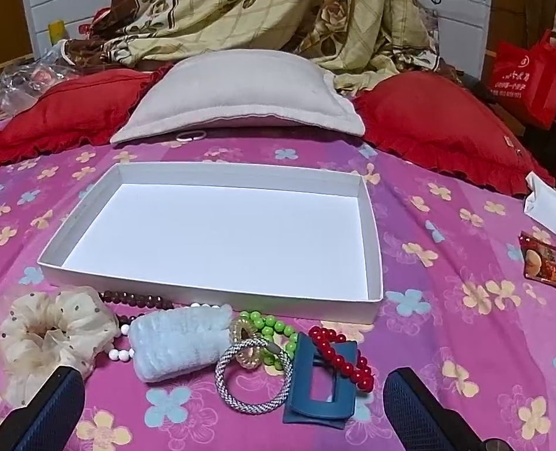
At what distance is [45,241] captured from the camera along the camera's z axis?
0.379 metres

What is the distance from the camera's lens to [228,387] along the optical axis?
9.93 inches

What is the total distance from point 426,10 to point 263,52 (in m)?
0.823

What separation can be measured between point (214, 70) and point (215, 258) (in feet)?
1.317

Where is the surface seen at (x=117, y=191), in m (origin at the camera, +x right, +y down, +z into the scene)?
(-0.221, -0.051, 0.464)

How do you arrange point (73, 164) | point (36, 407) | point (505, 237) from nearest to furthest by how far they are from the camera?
point (36, 407)
point (505, 237)
point (73, 164)

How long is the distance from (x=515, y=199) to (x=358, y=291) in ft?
1.218

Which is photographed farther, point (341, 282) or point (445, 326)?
point (341, 282)

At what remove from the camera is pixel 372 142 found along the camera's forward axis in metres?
0.587

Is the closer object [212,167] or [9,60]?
[212,167]

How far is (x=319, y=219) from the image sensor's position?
1.390ft

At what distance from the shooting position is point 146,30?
96.9 cm

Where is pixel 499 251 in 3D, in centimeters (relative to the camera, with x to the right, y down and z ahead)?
(28.2, 2.4, 39.3)

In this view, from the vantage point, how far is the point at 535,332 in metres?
0.296

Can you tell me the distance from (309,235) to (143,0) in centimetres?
104.3

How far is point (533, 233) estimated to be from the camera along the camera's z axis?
433mm

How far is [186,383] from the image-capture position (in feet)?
0.828

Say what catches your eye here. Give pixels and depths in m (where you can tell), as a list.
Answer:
- cream dotted scrunchie [50,329]: 0.252 m
- blue clip [319,391]
- light blue scrunchie [179,343]: 0.237 m
- empty white tray [207,285]
- silver bangle [252,380]
- red bead bracelet [344,368]
